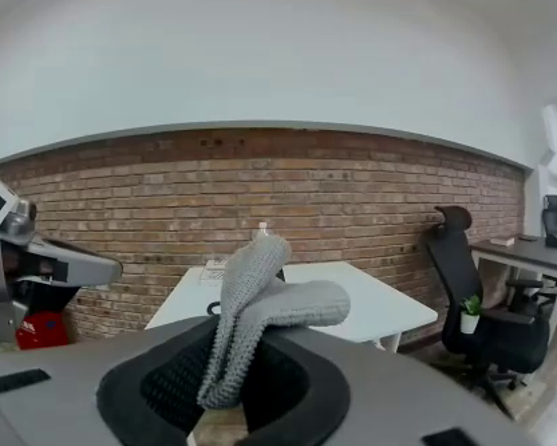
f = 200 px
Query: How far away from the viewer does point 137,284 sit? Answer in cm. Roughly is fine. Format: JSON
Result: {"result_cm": 89}
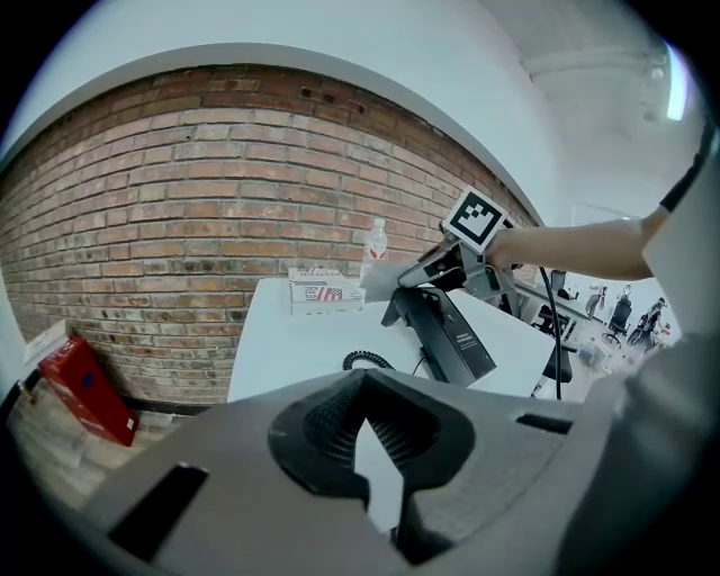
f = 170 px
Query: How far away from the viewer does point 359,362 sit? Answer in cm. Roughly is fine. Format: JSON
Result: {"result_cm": 25}
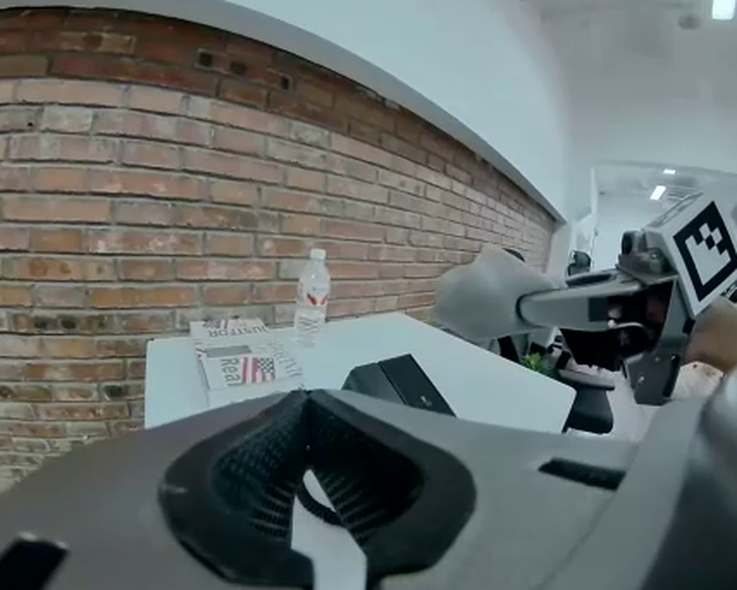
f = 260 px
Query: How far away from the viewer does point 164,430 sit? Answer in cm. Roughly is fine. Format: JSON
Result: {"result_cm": 6}
